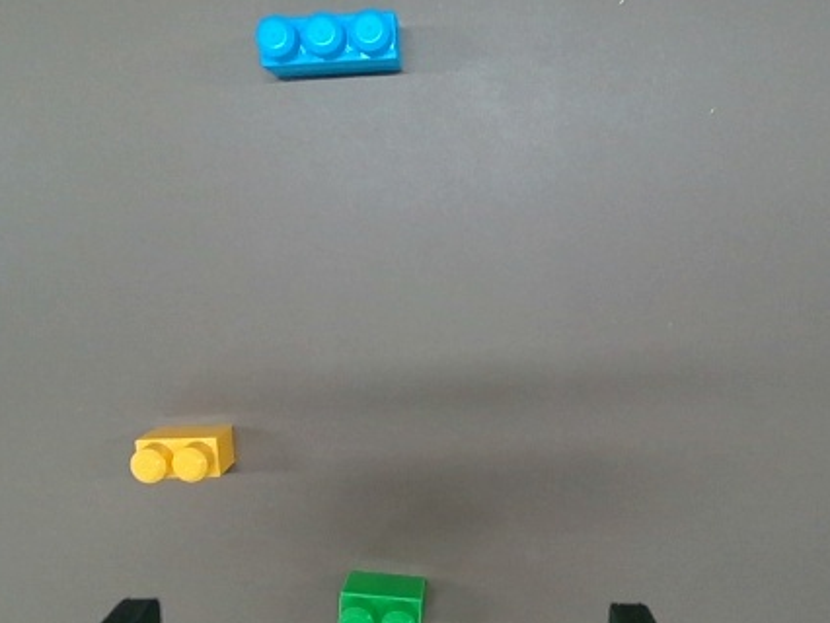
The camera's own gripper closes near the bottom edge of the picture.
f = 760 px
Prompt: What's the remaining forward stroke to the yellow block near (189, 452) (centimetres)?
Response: About 38.0 centimetres, forward only.

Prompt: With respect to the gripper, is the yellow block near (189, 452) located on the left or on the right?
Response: It's left for the yellow block near (189, 452).

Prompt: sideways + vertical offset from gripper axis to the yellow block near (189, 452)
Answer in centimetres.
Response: Go 17.0 centimetres left and 5.8 centimetres down.

